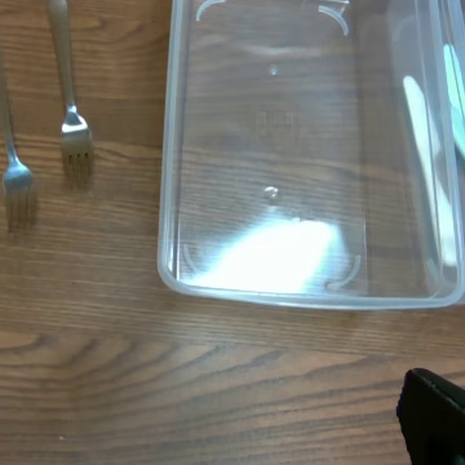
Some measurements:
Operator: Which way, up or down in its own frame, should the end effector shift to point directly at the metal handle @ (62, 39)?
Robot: up
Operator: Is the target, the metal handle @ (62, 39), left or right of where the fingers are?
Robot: left
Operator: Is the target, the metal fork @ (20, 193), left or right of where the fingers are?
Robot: left
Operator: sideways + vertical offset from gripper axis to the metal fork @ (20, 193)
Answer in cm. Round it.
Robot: left 14 centimetres / down 5 centimetres
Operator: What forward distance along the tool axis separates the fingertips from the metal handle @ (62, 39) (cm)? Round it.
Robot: 34 centimetres
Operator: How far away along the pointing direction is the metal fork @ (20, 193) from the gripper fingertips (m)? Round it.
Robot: 0.24 metres
